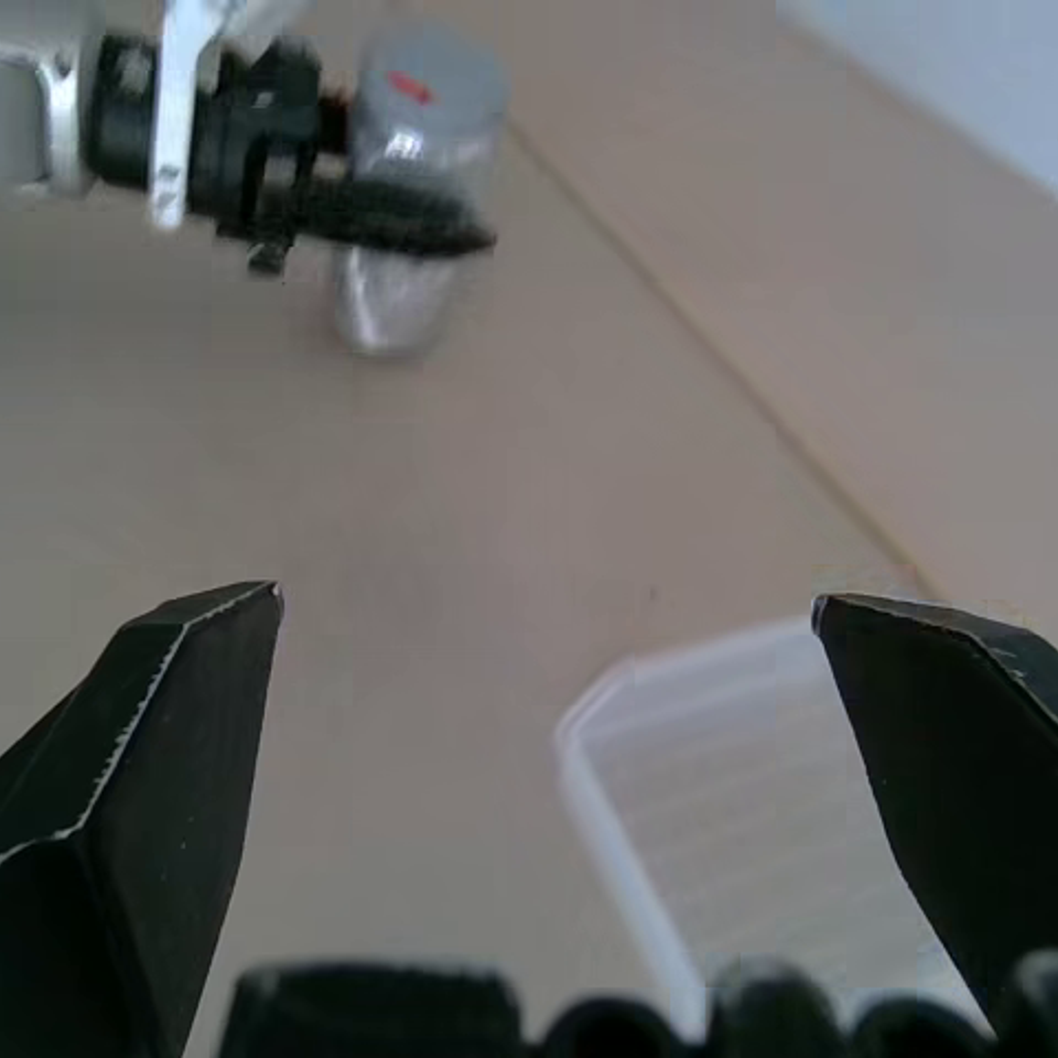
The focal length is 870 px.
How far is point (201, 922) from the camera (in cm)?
7.5
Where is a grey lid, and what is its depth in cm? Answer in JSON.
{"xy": [428, 78], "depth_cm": 29.9}
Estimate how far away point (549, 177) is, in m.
0.507
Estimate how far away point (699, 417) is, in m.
0.392
